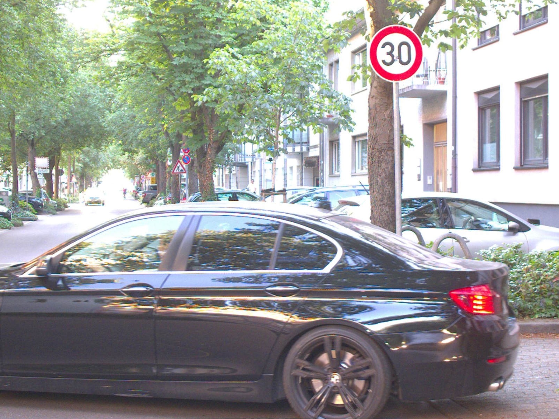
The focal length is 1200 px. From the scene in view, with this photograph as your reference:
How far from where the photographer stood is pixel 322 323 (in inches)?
296

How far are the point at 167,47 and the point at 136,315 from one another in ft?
103

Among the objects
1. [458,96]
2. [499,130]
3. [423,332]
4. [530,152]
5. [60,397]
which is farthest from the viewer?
[458,96]

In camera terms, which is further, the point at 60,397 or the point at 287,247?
the point at 60,397

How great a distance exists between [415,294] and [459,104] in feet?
82.4

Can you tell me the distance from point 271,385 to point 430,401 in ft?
3.45

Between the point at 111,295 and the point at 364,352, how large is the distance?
1.72m

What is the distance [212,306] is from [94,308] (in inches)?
32.3

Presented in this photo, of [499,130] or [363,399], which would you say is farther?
[499,130]

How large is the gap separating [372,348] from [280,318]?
616 millimetres

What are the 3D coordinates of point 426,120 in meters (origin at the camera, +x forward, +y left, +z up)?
(36.34, -4.46, 2.68)

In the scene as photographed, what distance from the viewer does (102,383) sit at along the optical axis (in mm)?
7924

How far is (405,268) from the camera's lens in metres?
7.68

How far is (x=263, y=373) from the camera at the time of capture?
764cm

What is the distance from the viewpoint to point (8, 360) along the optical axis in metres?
8.02

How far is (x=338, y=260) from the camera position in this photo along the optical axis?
25.5 ft

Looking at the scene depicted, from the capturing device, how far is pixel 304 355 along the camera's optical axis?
306 inches

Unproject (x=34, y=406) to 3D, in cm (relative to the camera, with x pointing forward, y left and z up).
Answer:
(836, 172, -137)

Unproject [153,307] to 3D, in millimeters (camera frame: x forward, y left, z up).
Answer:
(7805, 821, -635)

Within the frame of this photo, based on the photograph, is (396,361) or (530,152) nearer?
(396,361)

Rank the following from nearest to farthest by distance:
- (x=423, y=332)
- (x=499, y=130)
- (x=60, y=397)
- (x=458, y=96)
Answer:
(x=423, y=332) < (x=60, y=397) < (x=499, y=130) < (x=458, y=96)

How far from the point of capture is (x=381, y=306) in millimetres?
7511

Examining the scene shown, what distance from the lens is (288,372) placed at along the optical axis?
7.59 meters
